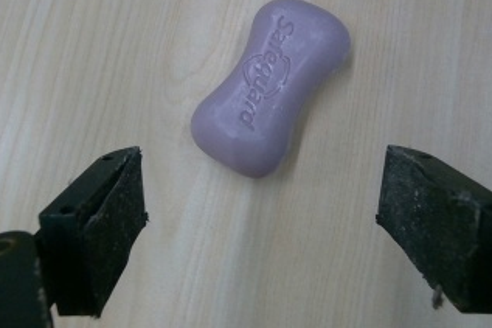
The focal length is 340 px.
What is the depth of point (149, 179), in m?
0.191
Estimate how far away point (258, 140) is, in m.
0.156
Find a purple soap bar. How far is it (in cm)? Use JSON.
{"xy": [298, 42], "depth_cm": 15.9}
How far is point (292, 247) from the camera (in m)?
0.171
